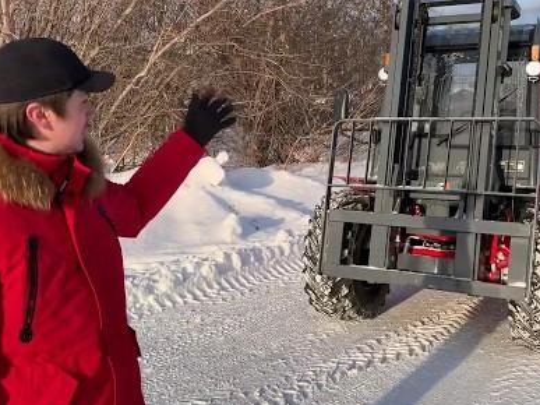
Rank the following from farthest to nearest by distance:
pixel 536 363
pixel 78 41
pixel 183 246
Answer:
pixel 78 41 → pixel 183 246 → pixel 536 363

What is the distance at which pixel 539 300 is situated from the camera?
435cm

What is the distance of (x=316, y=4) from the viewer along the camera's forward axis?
14831mm

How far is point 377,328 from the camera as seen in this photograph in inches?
202

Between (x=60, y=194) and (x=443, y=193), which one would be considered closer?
(x=60, y=194)

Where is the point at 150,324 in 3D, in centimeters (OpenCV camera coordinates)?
(-92, 94, 506)

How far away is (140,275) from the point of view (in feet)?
19.7

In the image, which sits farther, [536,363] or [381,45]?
[381,45]

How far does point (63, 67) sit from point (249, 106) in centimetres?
1302

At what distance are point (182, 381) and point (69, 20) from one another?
26.4 ft

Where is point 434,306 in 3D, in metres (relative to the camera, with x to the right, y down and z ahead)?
(1.44, 0.91, 5.65)

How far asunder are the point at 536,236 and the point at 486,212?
0.73 m

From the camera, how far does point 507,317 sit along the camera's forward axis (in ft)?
17.7

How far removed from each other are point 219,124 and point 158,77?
976 cm

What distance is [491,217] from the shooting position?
5146 mm

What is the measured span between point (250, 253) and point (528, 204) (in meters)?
2.98

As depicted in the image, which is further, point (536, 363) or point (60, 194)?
point (536, 363)

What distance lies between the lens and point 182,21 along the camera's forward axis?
39.2 feet

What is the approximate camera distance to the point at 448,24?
5405 millimetres

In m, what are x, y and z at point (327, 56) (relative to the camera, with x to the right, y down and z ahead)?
(1.35, -3.44, 15.31)

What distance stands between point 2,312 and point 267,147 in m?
14.0

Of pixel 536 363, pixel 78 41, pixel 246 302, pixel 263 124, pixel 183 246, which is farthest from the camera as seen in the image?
pixel 263 124

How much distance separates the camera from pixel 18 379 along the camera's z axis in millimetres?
1630
